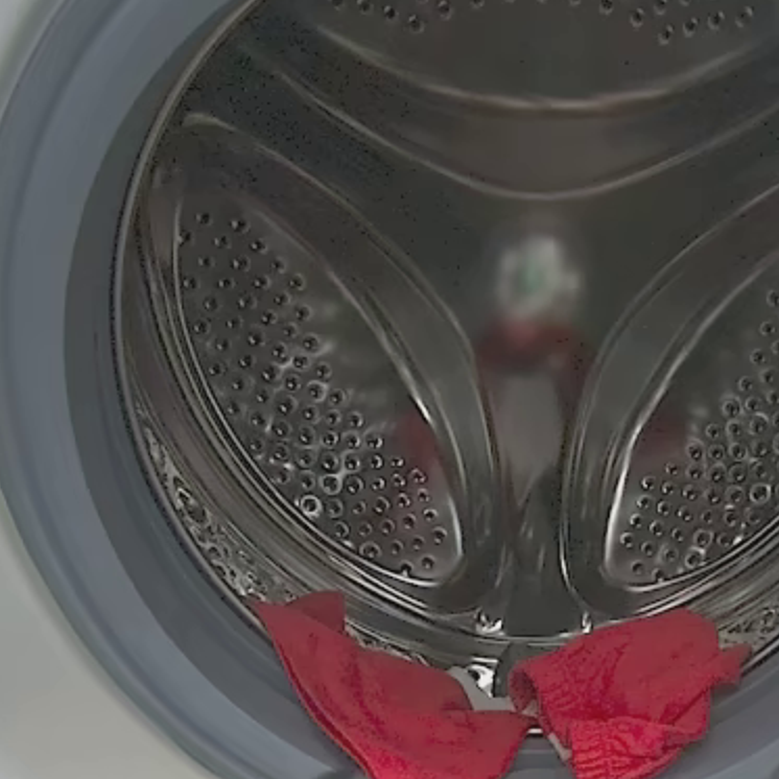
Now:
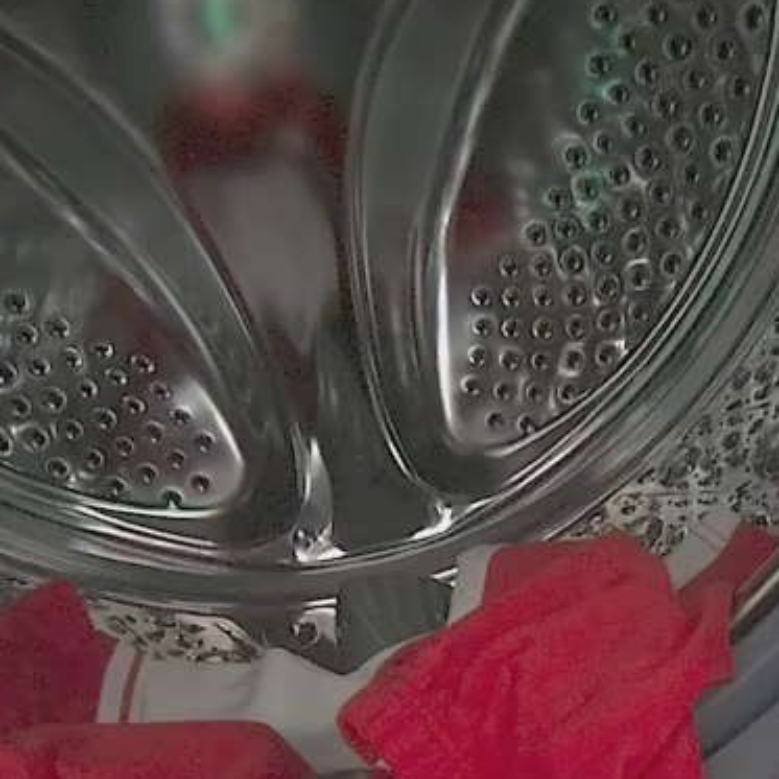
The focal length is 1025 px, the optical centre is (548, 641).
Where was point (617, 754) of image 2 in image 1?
[662, 699]
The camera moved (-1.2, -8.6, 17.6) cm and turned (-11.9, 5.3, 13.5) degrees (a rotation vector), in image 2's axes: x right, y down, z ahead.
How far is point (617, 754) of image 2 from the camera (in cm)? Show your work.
Same point in image 1: (662, 699)
Lens distortion: small
Corrected for the turn = (662, 699) rotated by (11.9, -5.3, -13.5) degrees = (553, 470)
Shift in y = 470 − 754 = -284 px
Pixels from centre = 470 − 641 = -171 px
Depth = (focal length × move down − pixels from centre × move ahead) ÷ shift = (1025 × (-8.6) − (-171) × 17.6) ÷ (-284) = (-8815 − (-3009.6)) ÷ (-284) = -5805.4 ÷ (-284) = 20.4 cm
